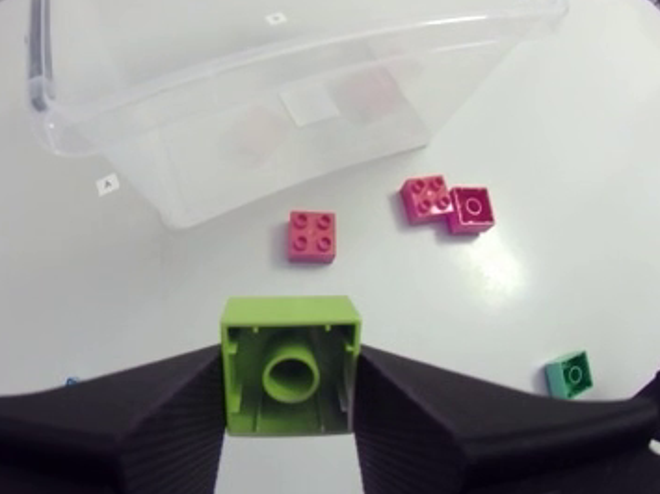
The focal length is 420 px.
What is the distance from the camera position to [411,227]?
32.1 cm

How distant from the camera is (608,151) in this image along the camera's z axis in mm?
386

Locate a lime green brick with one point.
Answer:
[290, 366]

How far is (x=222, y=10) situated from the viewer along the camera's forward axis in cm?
33.8

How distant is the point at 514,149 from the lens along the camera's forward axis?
36.2 centimetres

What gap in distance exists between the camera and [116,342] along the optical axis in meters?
0.263

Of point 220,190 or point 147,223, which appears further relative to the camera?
point 147,223

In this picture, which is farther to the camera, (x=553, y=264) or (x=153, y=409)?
(x=553, y=264)

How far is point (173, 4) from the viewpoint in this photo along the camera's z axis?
335mm

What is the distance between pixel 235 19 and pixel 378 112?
191 millimetres

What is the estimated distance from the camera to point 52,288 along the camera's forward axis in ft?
0.877

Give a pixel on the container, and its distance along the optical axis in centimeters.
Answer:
(268, 67), 14.2 centimeters

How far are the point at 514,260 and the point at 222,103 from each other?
0.271m

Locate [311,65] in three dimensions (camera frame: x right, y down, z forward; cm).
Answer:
(-0.6, -6.9, 15.0)

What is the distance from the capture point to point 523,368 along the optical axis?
0.297m

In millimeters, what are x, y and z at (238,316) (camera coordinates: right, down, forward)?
(-21, 16, 95)

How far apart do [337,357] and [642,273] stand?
39.9 centimetres

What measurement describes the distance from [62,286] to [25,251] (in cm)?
5.0

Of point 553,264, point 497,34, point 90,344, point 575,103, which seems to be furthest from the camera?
point 575,103
